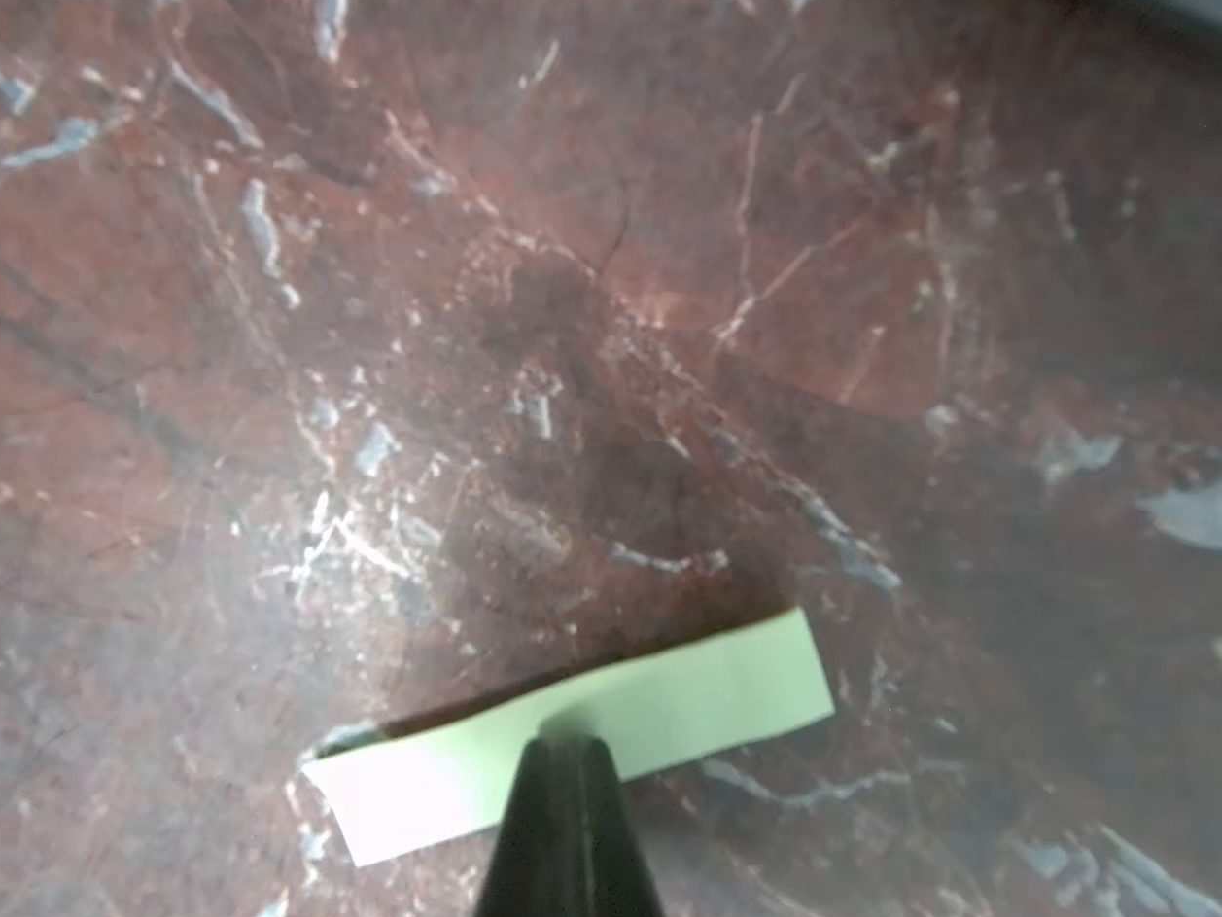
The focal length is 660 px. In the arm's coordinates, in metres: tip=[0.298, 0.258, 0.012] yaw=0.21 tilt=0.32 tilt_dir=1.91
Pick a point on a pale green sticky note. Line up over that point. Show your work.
Pale green sticky note: at (735, 688)
Spot straight below the gripper: (565, 758)
Error right in the picture: about 0.024 m
Error up in the picture: about 0.012 m
Picture right, in the arm's axes = (cos(yaw), sin(yaw)) = (cos(0.21), sin(0.21)) = (0.978, 0.208)
Picture up, in the arm's axes = (-sin(yaw), cos(yaw)) = (-0.208, 0.978)
Move = error right * picture right + error up * picture up = 0.024 * (0.978, 0.208) + 0.012 * (-0.208, 0.978) = (0.021, 0.017) m
Goal = tip + move = (0.298, 0.258) + (0.021, 0.017) = (0.319, 0.275) m
Length of the move = sqrt(0.021^2 + 0.017^2) = 0.027 m
Lined up already (within 0.02 m)? 0.027 >= 0.02, so no
